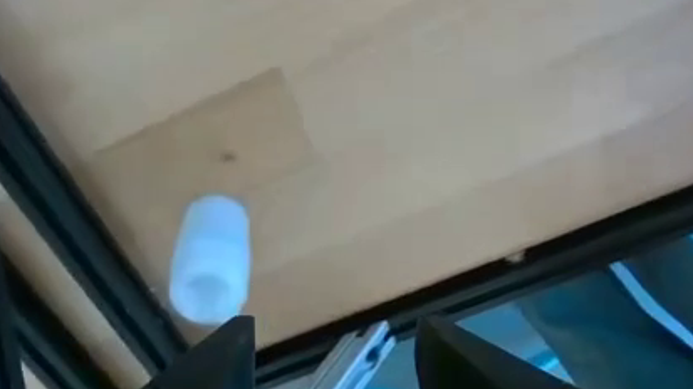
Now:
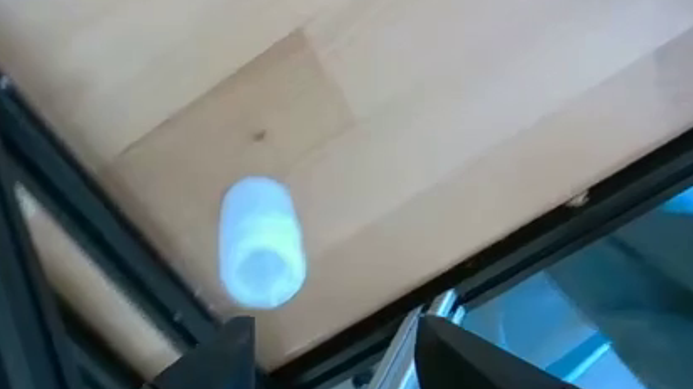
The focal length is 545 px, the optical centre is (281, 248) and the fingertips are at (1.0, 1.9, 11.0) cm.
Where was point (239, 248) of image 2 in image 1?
[188, 267]
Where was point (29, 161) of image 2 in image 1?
[3, 150]
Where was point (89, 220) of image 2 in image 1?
[53, 211]
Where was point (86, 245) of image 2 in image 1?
[46, 232]
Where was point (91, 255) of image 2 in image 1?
[50, 241]
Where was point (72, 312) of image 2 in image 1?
[23, 285]
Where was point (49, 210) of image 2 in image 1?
[15, 196]
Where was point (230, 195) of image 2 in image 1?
[193, 209]
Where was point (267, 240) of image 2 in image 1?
[212, 266]
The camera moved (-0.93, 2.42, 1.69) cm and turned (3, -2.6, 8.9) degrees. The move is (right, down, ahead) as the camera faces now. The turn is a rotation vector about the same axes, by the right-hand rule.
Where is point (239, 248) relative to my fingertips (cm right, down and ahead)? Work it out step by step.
In image 1: (188, 267)
Lens distortion: small
Corrected for the turn = (188, 267) rotated by (-3, 2.6, -8.9) degrees = (219, 308)
Disparity in y = 308 - 248 = 60 px
Pixels from centre = 308 - 248 = 60 px
Depth = (focal length * move down - pixels from centre * move ahead) / disparity = (545 * 2.42 - 60 * 1.69) / 60 = (1318.9 - 101.4) / 60 = 1217.5 / 60 = 20.3 cm
Right of the camera = (x - centre x) * depth / focal length = (239 - 281) * 20.3 / 545 = -1.6 cm
Down from the camera = (y - centre y) * depth / focal length = (248 - 248) * 20.3 / 545 = 0.0 cm
Offset = (right, down, depth) - fingertips = (-1.6, 0.0, 20.3) - (1.0, 1.9, 11.0) = (-2.6, -1.9, 9.3) cm
Between the fingers? no
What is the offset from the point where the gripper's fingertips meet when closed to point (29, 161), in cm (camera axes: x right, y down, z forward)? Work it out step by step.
In image 1: (3, 150)
Lens distortion: small
Corrected for the turn = (3, 150) rotated by (-3, 2.6, -8.9) degrees = (26, 222)
Disparity in y = 222 - 161 = 61 px
Pixels from centre = 222 - 248 = -26 px
Depth = (focal length * move down - pixels from centre * move ahead) / disparity = (545 * 2.42 - (-26) * 1.69) / 61 = (1318.9 - (-43.94)) / 61 = 1362.84 / 61 = 22.3 cm
Right of the camera = (x - centre x) * depth / focal length = (29 - 281) * 22.3 / 545 = -10.3 cm
Down from the camera = (y - centre y) * depth / focal length = (161 - 248) * 22.3 / 545 = -3.6 cm
Offset = (right, down, depth) - fingertips = (-10.3, -3.6, 22.3) - (1.0, 1.9, 11.0) = (-11.3, -5.5, 11.3) cm
Between the fingers? no
